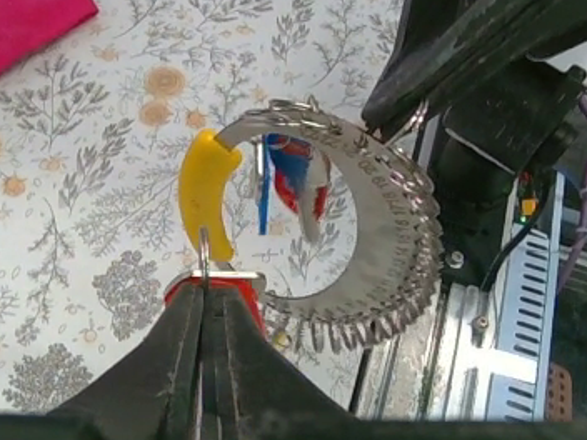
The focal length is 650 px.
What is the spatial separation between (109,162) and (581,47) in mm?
374

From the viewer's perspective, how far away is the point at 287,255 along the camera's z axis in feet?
1.753

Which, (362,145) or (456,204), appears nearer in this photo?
(362,145)

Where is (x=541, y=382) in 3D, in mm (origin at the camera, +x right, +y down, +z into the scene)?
(183, 121, 506)

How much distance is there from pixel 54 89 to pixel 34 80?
23 mm

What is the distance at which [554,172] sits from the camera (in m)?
0.617

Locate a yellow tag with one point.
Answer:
[207,185]

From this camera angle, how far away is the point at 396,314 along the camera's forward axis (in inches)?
7.29

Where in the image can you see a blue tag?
(262,197)

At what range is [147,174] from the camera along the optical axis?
1.825 ft

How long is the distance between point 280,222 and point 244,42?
0.213 meters

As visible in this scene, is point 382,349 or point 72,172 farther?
point 72,172

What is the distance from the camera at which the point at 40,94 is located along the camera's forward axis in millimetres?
588

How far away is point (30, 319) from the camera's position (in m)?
0.475

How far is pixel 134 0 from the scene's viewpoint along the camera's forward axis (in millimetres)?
667

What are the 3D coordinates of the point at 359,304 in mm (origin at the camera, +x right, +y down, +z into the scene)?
(18, 24, 187)

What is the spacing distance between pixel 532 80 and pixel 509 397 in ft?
0.750

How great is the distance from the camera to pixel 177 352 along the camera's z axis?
0.097 m

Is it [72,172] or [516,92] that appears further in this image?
[72,172]
